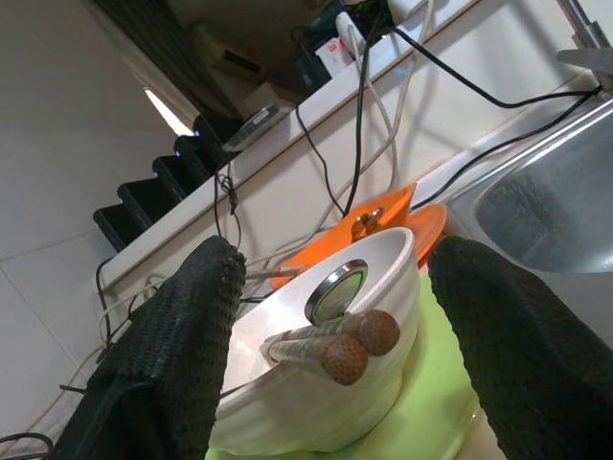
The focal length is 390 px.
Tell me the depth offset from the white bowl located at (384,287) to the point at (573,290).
1.9 in

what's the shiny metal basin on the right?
a sink

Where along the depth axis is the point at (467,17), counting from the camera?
21.3 in

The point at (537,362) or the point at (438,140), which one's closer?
the point at (537,362)

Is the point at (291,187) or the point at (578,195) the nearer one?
the point at (578,195)

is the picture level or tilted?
clearly tilted

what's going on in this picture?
two black textured gripper fingers are held around a white bowl with some utensils in it, next to a metal sink with cables and a ledge behind.

